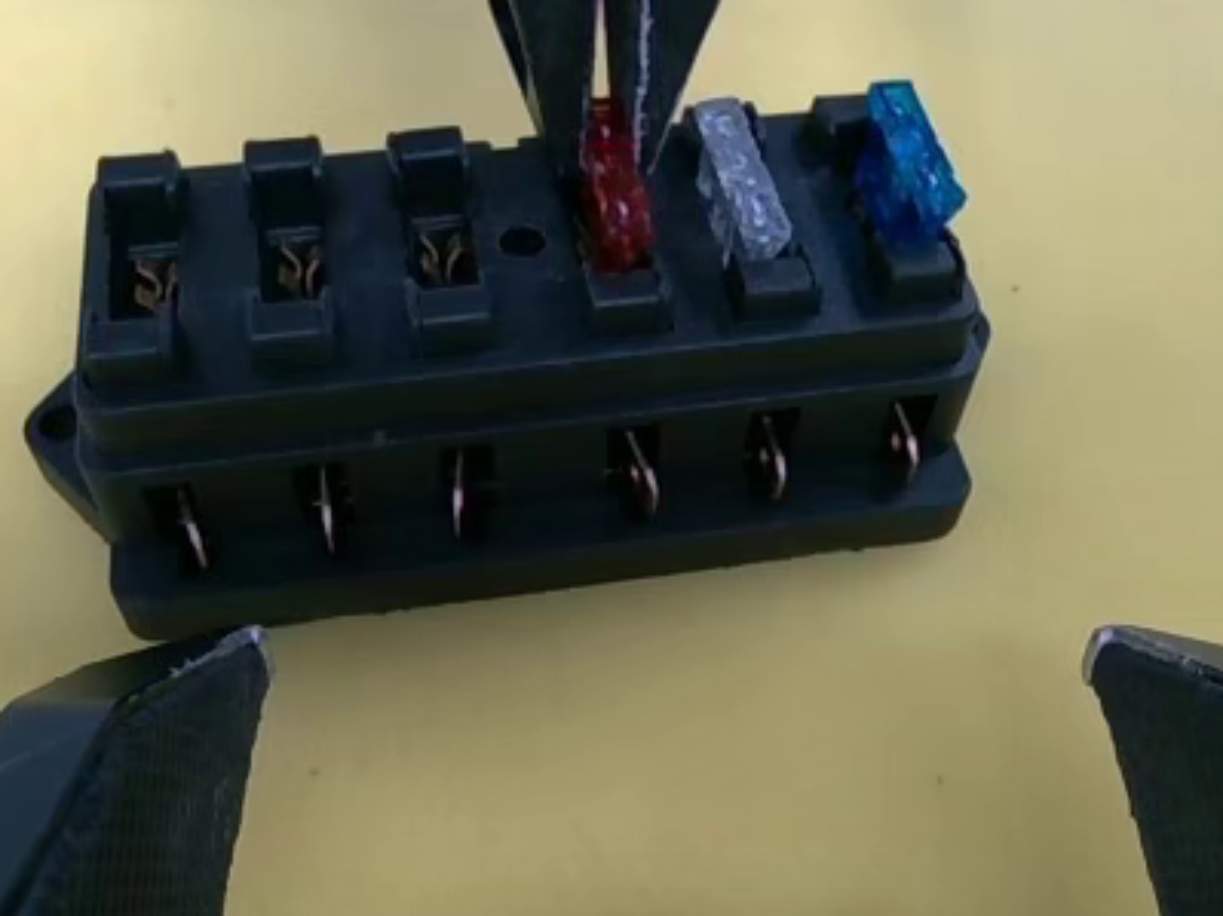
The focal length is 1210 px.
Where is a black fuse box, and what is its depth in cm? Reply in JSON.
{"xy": [363, 387], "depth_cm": 11.7}
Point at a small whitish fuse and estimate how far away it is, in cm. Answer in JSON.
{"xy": [737, 182], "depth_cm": 12.4}
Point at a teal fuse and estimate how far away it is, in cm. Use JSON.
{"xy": [908, 182], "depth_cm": 12.1}
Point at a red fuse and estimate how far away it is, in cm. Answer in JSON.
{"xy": [614, 188], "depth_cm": 12.1}
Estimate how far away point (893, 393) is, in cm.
12.7
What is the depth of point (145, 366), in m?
0.115
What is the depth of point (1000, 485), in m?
0.148
